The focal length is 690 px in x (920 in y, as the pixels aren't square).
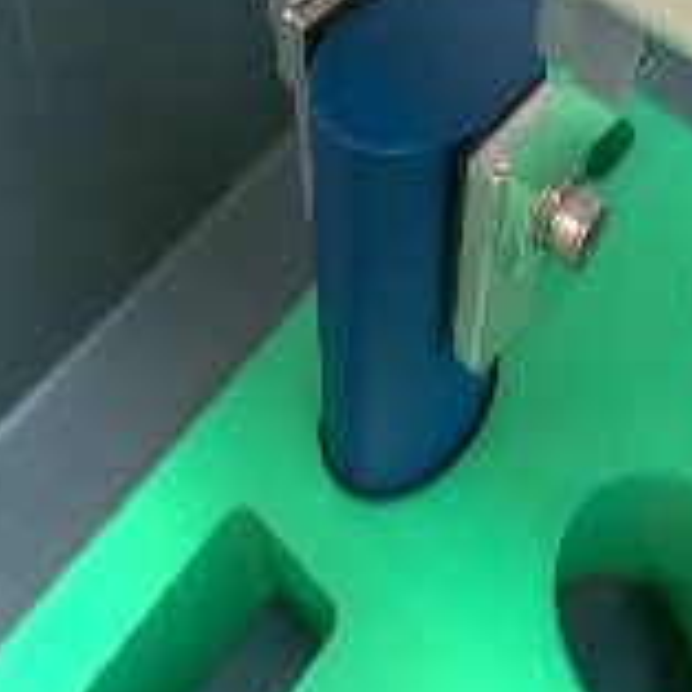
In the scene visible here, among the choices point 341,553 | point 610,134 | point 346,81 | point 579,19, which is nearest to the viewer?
point 579,19

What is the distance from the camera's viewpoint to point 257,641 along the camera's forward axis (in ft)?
0.655

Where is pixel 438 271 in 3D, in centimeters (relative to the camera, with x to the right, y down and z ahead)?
(1.7, -1.0, 12.5)

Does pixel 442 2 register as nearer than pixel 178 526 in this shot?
Yes

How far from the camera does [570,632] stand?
196 millimetres

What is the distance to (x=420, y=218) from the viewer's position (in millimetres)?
117

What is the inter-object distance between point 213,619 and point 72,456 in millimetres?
81

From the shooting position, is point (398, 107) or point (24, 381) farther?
point (24, 381)

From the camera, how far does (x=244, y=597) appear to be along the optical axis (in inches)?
7.55

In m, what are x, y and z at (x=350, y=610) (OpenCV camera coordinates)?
(0.001, 0.045, 0.154)

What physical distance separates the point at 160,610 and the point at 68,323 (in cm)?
11.8

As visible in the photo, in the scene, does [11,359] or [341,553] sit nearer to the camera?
[341,553]

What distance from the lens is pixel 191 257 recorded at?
27.1cm

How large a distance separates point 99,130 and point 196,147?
3.9cm

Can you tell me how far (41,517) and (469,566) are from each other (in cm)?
14.3

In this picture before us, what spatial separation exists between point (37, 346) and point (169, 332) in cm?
4.5

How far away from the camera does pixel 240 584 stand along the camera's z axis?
0.187 meters

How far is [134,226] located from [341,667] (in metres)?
0.159

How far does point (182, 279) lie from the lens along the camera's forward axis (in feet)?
0.872

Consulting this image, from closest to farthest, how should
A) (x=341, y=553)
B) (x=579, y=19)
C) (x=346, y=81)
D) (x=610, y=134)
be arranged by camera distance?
(x=579, y=19) < (x=346, y=81) < (x=341, y=553) < (x=610, y=134)

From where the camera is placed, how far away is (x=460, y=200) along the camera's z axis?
114 millimetres

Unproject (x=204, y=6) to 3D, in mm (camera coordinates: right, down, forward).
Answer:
(-50, -90, 250)

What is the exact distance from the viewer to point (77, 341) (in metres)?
0.255
